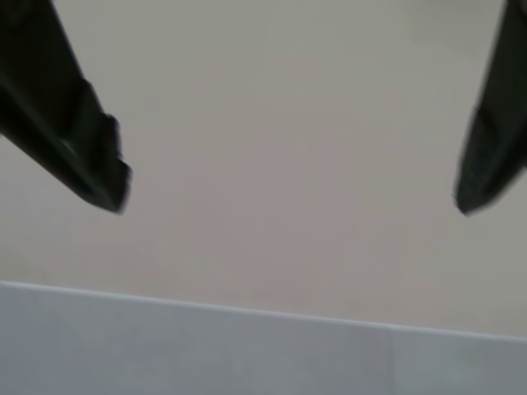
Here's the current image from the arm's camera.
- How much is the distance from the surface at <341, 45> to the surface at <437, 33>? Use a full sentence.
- A straight line from the surface at <341, 45> to the surface at <437, 33> would be 7.0 cm long.
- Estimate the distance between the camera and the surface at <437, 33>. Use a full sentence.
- The distance between the lens and the surface at <437, 33> is 29.8 cm.
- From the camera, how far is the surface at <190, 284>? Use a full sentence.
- Relative to the camera, the surface at <190, 284> sits at a depth of 59.7 cm.
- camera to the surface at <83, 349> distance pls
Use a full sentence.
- The z-distance from the camera to the surface at <83, 349> is 69.7 cm.
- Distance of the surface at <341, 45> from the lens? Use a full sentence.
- Looking through the camera, the surface at <341, 45> is about 31.8 cm away.
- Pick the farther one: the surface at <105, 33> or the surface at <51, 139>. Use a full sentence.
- From the camera's viewpoint, the farther of the surface at <105, 33> and the surface at <51, 139> is the surface at <105, 33>.
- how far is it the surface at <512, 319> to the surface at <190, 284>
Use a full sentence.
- From the surface at <512, 319> to the surface at <190, 284> it is 45.5 cm.
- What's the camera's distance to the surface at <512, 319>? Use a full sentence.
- From where the picture was taken, the surface at <512, 319> is about 58.2 cm away.
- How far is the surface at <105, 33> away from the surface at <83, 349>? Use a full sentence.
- A string stretched from the surface at <105, 33> to the surface at <83, 349> would measure 52.4 cm.
